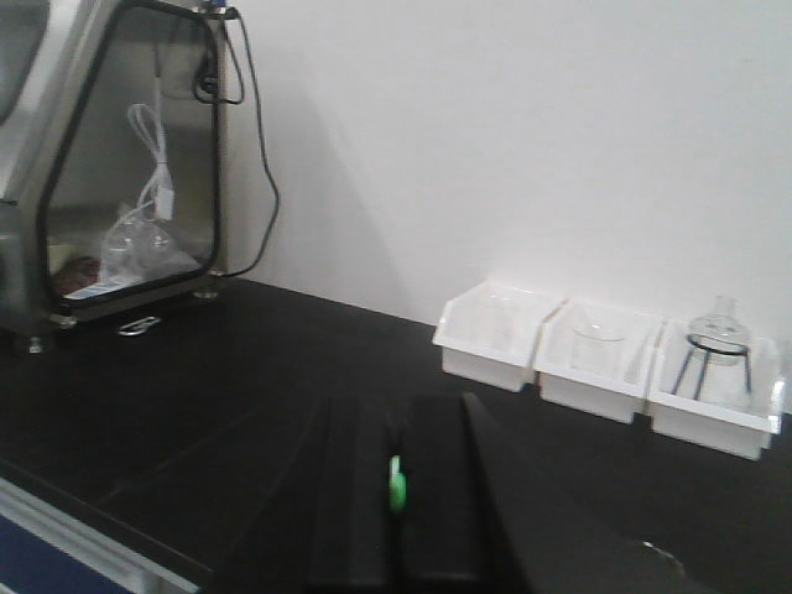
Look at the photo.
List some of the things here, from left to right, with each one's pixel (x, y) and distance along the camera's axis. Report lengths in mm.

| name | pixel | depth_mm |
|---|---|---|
| clear plastic bag | [136, 249] | 1120 |
| white cable | [145, 120] | 1085 |
| white plastic bin | [489, 333] | 1106 |
| white plastic bin | [592, 358] | 930 |
| white plastic bin | [710, 420] | 820 |
| clear glass bottle | [718, 329] | 853 |

